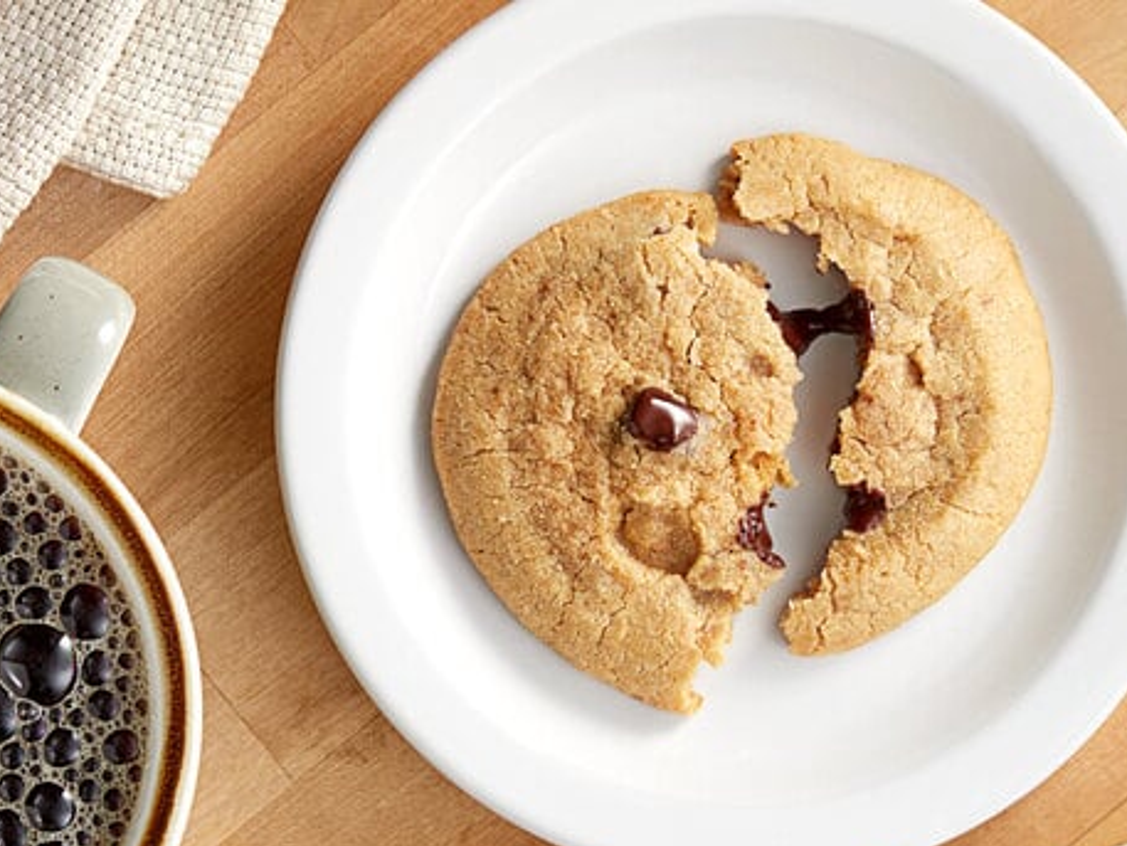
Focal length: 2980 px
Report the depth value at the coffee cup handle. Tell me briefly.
The depth is 43 centimetres.
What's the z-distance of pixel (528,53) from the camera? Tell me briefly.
47 centimetres.
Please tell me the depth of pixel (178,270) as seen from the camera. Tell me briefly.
48 centimetres from the camera.
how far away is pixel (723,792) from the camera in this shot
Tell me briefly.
48 centimetres or so.
